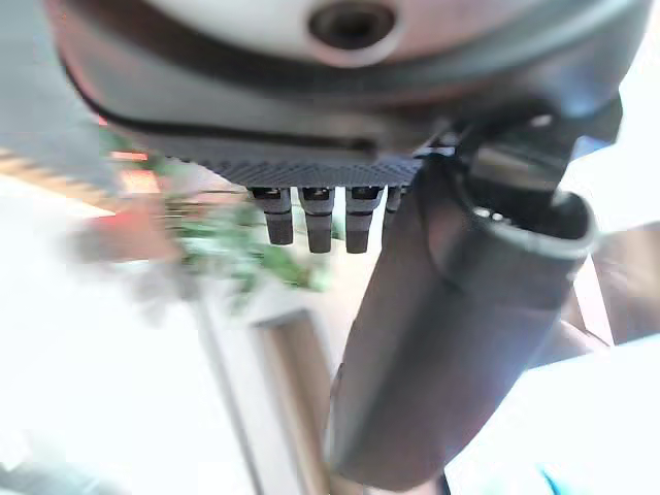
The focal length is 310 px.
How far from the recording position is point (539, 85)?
0.04 metres

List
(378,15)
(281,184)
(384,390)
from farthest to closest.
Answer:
(281,184), (384,390), (378,15)

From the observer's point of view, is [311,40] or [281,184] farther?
[281,184]

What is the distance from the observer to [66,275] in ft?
2.72

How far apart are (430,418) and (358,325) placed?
0.084 ft

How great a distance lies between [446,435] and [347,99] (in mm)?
71

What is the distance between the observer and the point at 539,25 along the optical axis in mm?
38

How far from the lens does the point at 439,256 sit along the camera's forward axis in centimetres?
5.1

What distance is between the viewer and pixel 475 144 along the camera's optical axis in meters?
0.05

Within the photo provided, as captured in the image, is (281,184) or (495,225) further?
(281,184)

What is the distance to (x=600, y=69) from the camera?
4.3 cm

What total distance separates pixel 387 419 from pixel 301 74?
0.07m

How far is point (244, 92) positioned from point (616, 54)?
0.05 m

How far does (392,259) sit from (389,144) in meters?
0.02

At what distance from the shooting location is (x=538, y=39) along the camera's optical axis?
39mm

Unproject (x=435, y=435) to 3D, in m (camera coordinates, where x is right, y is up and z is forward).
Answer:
(0.021, -0.039, 0.069)

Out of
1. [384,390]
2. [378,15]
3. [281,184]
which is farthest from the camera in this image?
[281,184]

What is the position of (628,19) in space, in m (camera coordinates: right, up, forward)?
(0.036, 0.030, 0.037)

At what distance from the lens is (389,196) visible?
12.6cm

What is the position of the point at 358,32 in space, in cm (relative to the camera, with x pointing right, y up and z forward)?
(0.2, 3.1, 4.2)

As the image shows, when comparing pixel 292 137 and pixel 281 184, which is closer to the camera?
pixel 292 137

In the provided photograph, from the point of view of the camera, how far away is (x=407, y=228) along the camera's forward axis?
62mm

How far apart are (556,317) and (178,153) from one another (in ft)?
0.25
